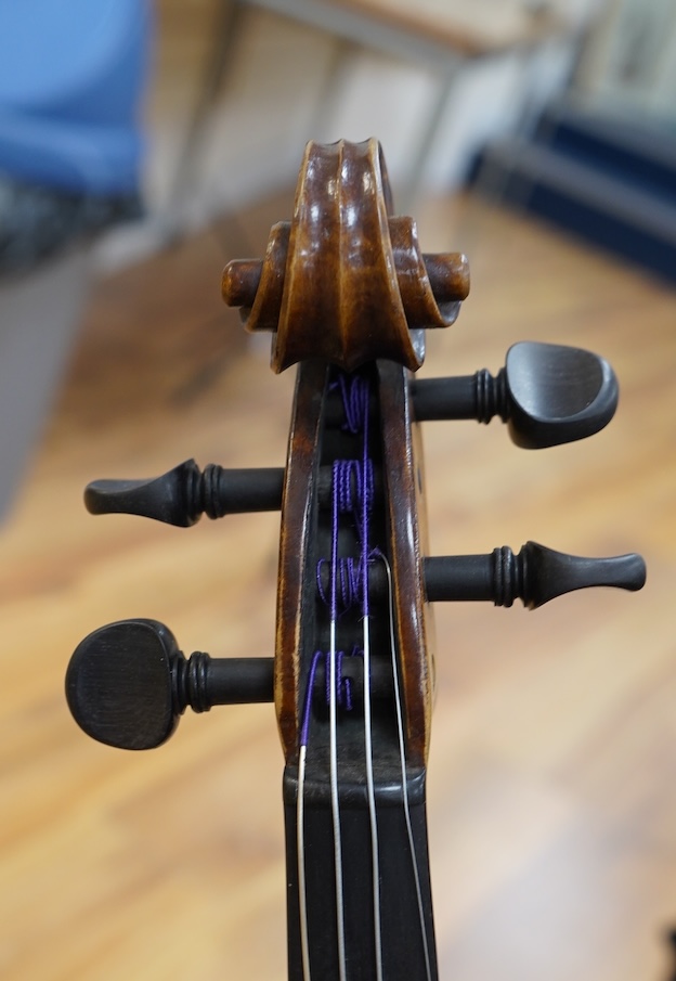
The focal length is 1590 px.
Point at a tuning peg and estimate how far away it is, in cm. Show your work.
Location: (170, 682)
Opposite edges: (66, 685), (391, 675)
Apparent span = √((391 − 66)² + (685 − 675)²) = 325 px
Physical span ≈ 5.5 cm
Depth = focal length × physical span / apparent span = 1590 × 5.5 / 325 = 26.9 cm
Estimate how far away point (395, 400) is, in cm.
28.8
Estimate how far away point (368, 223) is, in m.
0.254
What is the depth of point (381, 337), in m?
0.264
